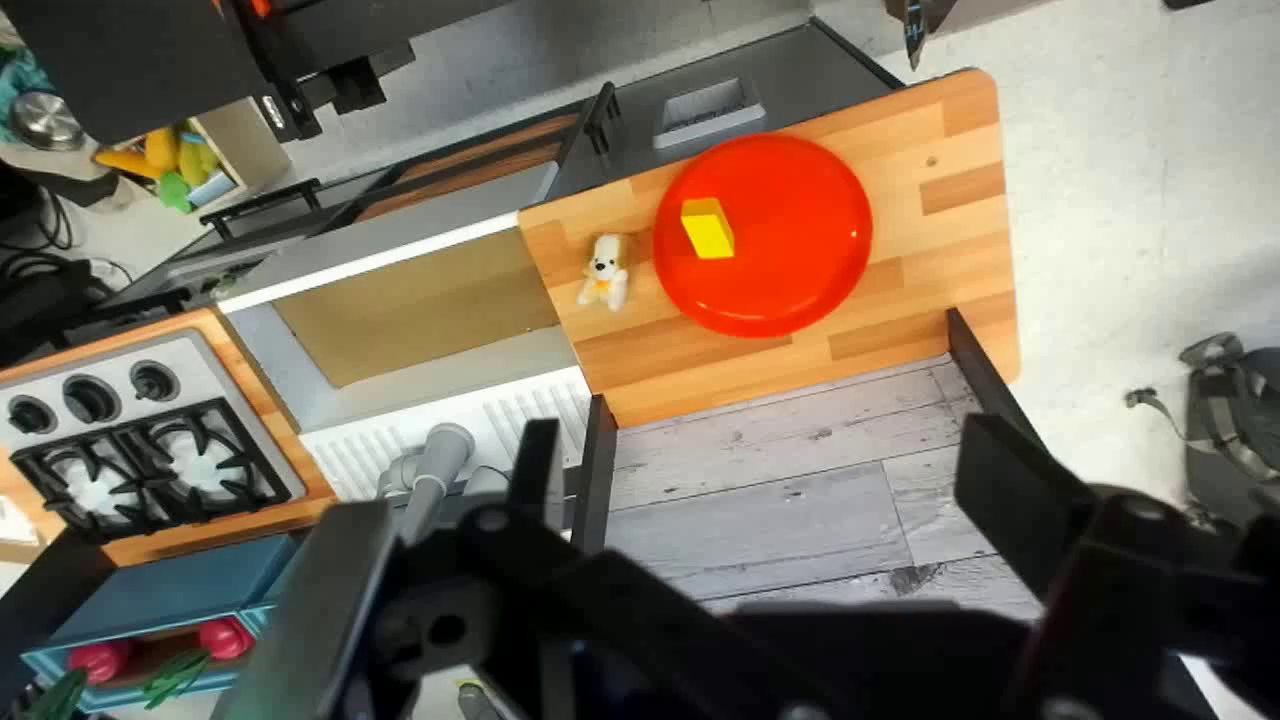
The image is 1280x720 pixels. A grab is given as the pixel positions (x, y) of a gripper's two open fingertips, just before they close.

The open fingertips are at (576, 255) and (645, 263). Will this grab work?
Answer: Yes

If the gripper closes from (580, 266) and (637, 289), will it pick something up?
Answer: Yes

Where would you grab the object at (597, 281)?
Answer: [[579, 260], [641, 283]]

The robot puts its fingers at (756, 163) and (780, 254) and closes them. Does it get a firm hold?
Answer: No

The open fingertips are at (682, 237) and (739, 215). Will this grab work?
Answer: Yes

